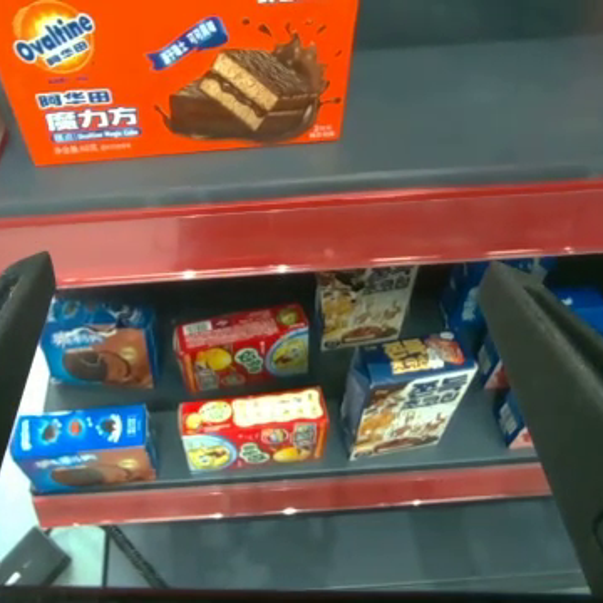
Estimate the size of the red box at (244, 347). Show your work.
True size ≈ 13.9 cm
Endpoints: (180, 359), (306, 336)
Apparent size = sqrt((306 - 180)^2 + (359 - 336)^2) = 128 px
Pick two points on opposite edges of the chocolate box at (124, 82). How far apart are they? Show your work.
True size ≈ 16.7 cm
Endpoints: (2, 82), (347, 82)
Apparent size = 347 - 2 = 345 px
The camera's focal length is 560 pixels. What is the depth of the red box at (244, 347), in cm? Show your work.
Depth = focal length * true size / apparent size = 560 * 13.9 / 128 = 60.8 cm
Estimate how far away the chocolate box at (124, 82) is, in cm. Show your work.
Depth = focal length * true size / apparent size = 560 * 16.7 / 345 = 27.1 cm
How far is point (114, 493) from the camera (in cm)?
58.5
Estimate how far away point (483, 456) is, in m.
0.59
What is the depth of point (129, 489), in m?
0.59
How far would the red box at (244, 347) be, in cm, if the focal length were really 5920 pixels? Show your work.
Depth = focal length * true size / apparent size = 5920 * 13.9 / 128 = 642.9 cm
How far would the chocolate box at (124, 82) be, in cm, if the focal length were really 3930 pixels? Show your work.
Depth = focal length * true size / apparent size = 3930 * 16.7 / 345 = 190.2 cm
